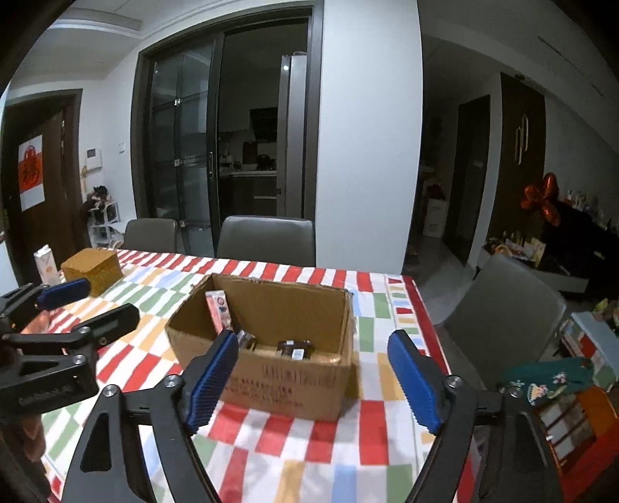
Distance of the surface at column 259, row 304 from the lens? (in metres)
around 0.392 metres
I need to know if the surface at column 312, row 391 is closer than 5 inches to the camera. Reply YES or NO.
NO
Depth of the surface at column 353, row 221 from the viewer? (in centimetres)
around 144.8 centimetres
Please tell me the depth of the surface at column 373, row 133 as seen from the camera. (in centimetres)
around 118.4 centimetres
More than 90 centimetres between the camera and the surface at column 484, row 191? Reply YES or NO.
YES
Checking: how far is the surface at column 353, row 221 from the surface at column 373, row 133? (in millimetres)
around 562 millimetres
